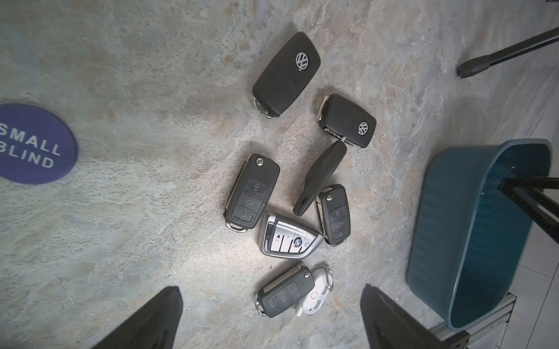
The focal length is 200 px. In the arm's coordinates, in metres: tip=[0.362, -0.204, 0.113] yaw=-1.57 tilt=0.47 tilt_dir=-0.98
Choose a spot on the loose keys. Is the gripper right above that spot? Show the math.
Loose keys: at (253, 192)
Where the gripper would land: (235, 223)
Error right in the picture ≈ 0.016 m
Error up in the picture ≈ 0.025 m
Picture right, in the arm's axes = (cos(yaw), sin(yaw)) = (cos(-1.57), sin(-1.57)) = (0.001, -1.000)
Picture up, in the arm's axes = (-sin(yaw), cos(yaw)) = (1.000, 0.001)
Move = error right × picture right + error up × picture up = 0.016 × (0.001, -1.000) + 0.025 × (1.000, 0.001) = (0.025, -0.016) m
Target = tip + move = (0.362, -0.204) + (0.025, -0.016) = (0.387, -0.220) m
Length of the move = √(0.025² + (-0.016)²) = 0.030 m
Lined up (within 0.02 m)? 0.030 ≥ 0.02, so no
